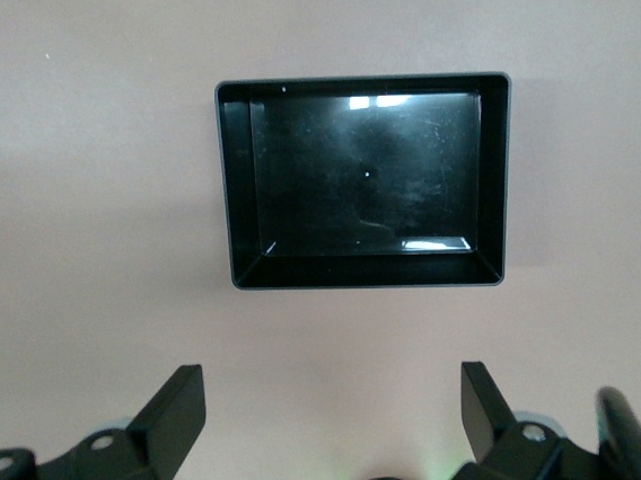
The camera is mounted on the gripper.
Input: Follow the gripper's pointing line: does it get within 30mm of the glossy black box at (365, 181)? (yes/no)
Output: No
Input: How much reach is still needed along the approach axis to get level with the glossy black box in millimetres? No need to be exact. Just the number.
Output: 437
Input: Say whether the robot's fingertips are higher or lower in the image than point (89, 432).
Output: Higher
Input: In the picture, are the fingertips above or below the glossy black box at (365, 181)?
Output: Below
